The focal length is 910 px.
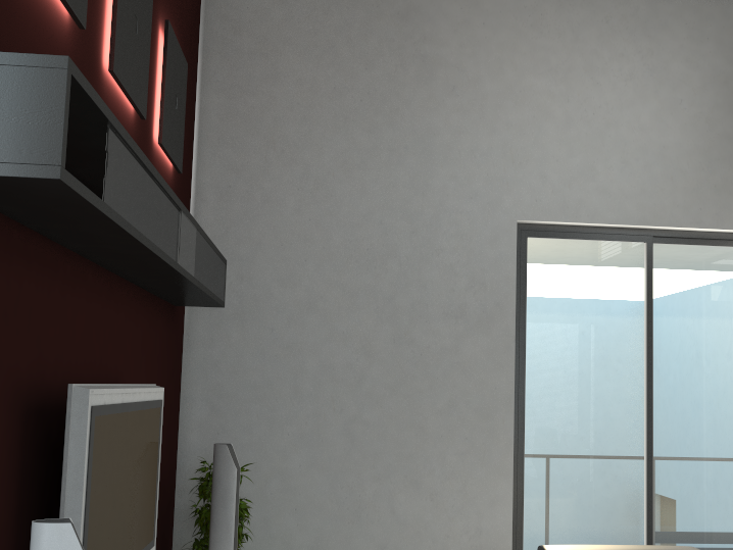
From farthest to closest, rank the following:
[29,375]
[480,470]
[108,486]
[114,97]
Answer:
[480,470] > [114,97] > [108,486] > [29,375]

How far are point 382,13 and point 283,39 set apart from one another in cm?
72

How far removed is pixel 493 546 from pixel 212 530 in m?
1.99

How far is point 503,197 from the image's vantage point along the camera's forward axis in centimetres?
633

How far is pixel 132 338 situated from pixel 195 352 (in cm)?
162

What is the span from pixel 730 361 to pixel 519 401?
1.59m

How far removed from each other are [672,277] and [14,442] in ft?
16.1

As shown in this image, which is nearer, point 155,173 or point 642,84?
point 155,173

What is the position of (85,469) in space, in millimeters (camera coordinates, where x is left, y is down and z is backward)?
(897, 624, -2936)

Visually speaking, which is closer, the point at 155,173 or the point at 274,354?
the point at 155,173

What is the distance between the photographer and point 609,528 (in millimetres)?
6190

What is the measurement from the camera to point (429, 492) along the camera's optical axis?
606 centimetres

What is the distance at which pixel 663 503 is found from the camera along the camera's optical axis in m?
6.25

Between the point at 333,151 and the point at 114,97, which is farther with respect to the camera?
the point at 333,151

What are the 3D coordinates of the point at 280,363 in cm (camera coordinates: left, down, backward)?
(58, 60, -612)

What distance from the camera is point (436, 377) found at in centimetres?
616

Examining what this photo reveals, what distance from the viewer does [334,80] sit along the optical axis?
20.9ft

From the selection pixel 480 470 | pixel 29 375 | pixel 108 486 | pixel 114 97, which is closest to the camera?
pixel 29 375

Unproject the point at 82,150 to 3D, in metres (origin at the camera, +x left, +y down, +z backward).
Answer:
(0.92, -0.40, -2.99)

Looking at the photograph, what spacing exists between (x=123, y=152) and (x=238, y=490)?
280 centimetres

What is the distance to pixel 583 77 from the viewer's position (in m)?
6.47

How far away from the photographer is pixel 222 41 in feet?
20.9

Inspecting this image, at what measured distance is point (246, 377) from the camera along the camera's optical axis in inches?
240
